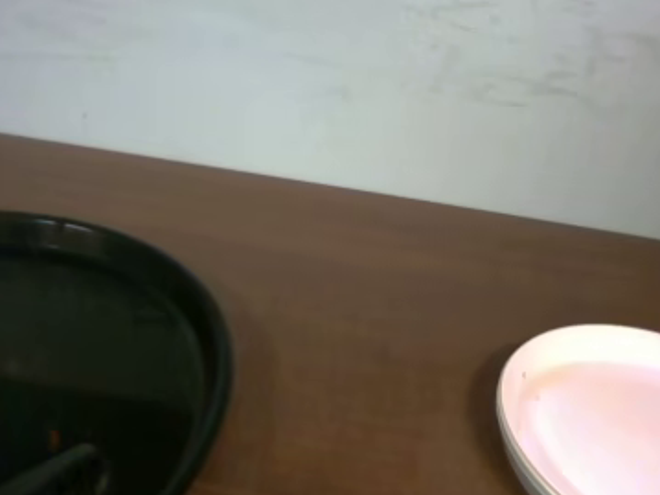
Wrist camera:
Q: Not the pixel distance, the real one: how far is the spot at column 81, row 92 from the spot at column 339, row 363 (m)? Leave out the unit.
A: 0.432
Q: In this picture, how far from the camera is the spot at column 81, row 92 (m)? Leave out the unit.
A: 0.644
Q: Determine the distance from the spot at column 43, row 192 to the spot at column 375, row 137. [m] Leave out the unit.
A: 0.313
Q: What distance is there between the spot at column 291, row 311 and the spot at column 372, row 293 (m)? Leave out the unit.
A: 0.068
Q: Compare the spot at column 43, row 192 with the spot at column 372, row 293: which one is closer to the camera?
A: spot at column 372, row 293
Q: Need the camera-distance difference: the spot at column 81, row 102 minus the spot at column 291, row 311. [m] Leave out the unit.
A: 0.213
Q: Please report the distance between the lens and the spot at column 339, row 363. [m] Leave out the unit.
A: 0.389
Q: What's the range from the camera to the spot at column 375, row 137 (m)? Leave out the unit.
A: 0.611
